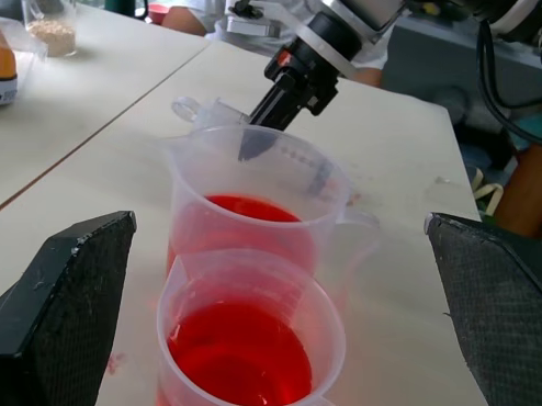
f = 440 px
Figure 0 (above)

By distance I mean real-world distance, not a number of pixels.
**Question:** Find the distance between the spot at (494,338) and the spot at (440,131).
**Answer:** Approx. 57.8 cm.

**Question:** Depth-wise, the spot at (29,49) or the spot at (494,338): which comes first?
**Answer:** The spot at (494,338).

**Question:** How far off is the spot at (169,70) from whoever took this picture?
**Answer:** Approx. 56.3 cm.

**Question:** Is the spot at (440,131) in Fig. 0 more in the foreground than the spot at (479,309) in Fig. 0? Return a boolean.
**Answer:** False

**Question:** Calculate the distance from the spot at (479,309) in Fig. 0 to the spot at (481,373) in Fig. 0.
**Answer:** Approx. 1.2 cm.

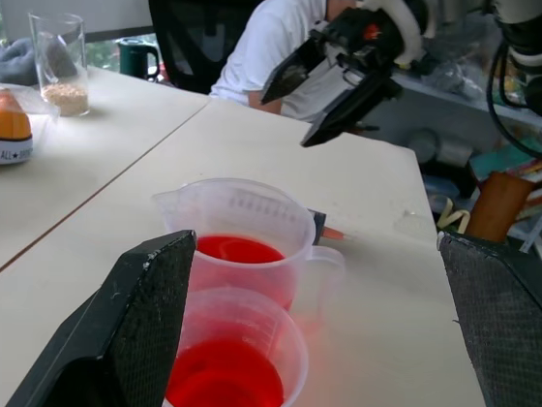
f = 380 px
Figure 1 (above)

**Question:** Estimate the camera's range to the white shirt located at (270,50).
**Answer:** Approx. 95.4 cm.

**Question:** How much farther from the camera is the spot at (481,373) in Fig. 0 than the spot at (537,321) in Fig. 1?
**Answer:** 2.1 cm.

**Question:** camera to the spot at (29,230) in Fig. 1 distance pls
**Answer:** Approx. 33.8 cm.

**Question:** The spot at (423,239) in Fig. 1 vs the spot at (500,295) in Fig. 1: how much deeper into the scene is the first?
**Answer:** Approx. 37.7 cm.

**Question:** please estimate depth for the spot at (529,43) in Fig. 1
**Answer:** Approx. 30.7 cm.

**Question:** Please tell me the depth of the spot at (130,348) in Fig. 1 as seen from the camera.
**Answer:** Approx. 6.3 cm.

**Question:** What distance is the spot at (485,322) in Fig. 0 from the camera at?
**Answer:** Approx. 7.9 cm.

